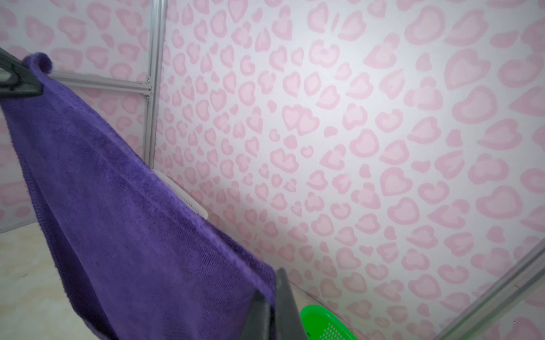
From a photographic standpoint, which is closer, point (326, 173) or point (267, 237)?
point (326, 173)

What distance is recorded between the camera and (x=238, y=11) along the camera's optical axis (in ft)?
1.92

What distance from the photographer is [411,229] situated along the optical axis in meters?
0.51

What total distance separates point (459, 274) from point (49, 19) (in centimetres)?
120.7

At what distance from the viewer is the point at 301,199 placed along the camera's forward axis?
627 mm

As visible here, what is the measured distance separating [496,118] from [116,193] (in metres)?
0.64

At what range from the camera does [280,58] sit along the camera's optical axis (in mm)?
564

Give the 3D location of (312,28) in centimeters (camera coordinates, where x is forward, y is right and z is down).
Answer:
(51.6, 10.6, -35.3)

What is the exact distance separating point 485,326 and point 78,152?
31.81 inches

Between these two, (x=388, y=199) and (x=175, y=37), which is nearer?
(x=388, y=199)

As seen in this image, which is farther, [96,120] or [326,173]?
[326,173]

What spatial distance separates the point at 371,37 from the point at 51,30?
82.2 cm

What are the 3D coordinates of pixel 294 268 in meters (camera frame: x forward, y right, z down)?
(0.688, 0.079, 0.330)

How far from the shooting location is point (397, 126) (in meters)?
0.48

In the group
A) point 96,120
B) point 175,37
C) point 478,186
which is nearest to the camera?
point 96,120

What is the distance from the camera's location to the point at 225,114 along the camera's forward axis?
67.8 cm

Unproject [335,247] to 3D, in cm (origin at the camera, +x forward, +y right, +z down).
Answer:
(61.0, 19.9, 23.2)

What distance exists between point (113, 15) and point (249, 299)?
2.826ft

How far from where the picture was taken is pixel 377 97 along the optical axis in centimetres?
48.6

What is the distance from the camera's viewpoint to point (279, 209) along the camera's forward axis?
0.67m

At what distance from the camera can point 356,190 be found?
1.801 ft

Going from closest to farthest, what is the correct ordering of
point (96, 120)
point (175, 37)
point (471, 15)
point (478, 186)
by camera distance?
point (96, 120), point (471, 15), point (478, 186), point (175, 37)

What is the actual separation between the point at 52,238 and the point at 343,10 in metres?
0.64
